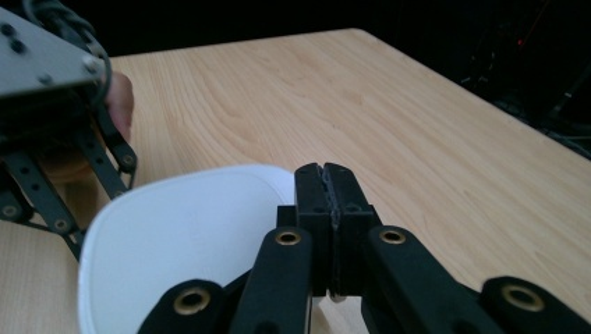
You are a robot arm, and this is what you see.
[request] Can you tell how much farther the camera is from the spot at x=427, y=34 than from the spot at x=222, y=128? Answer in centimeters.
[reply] 118.0
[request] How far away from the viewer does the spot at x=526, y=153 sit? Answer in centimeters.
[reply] 35.4
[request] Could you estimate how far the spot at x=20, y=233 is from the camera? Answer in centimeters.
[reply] 23.3
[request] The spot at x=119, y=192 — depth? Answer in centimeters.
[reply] 18.0
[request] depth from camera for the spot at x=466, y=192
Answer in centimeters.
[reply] 30.1
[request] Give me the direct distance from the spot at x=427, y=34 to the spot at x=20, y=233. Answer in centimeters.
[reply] 172.6
